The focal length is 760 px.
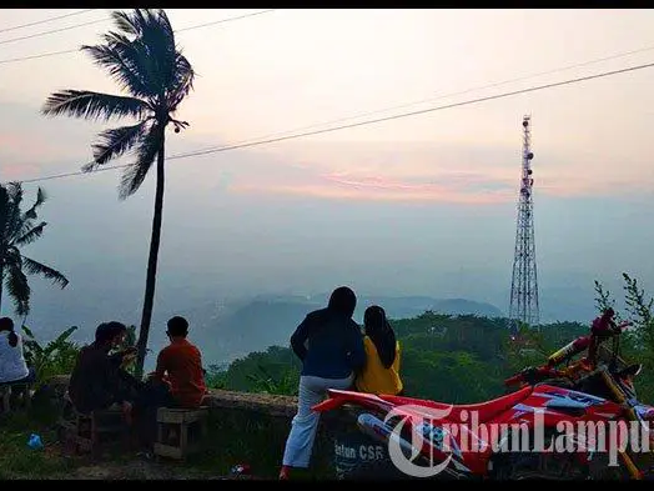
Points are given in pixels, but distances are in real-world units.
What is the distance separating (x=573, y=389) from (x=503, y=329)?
4246cm

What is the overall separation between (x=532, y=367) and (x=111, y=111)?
15.3 metres

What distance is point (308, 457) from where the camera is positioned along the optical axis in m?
5.52

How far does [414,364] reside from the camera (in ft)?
119

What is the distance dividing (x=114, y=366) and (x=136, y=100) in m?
12.9

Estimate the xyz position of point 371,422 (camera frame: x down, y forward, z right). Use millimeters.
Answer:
(1171, 4999, 292)

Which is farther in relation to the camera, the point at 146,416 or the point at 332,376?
the point at 146,416

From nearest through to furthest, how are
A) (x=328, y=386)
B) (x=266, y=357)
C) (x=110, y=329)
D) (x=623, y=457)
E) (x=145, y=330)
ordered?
(x=623, y=457)
(x=328, y=386)
(x=110, y=329)
(x=145, y=330)
(x=266, y=357)

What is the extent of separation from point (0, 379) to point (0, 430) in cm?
56

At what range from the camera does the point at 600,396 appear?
4.65 meters

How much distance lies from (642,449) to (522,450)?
2.33 feet

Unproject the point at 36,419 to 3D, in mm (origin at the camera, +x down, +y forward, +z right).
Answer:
(1809, 7820, -3026)

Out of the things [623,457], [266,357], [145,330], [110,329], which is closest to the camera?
[623,457]

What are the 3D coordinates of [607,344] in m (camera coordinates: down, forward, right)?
(0.70, 5.39, 1.98)

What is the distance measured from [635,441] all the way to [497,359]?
3820 centimetres

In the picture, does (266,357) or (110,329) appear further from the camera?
(266,357)

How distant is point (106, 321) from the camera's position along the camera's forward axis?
256 inches

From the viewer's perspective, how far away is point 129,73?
18.0m

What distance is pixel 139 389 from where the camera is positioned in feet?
21.8

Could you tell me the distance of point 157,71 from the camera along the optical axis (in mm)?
18172

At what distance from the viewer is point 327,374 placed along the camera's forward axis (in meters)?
5.49

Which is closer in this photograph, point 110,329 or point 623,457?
point 623,457

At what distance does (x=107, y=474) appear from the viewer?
19.9 feet
